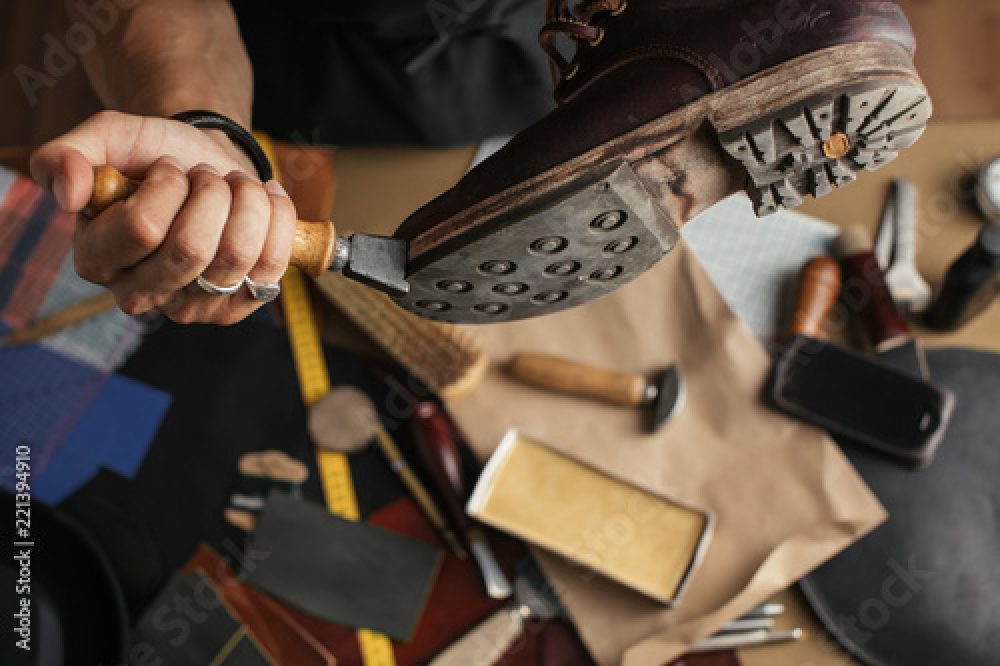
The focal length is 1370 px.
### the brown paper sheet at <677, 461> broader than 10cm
yes

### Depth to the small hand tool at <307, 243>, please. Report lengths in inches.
about 25.2in

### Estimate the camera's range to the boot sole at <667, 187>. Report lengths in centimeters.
about 66.4cm

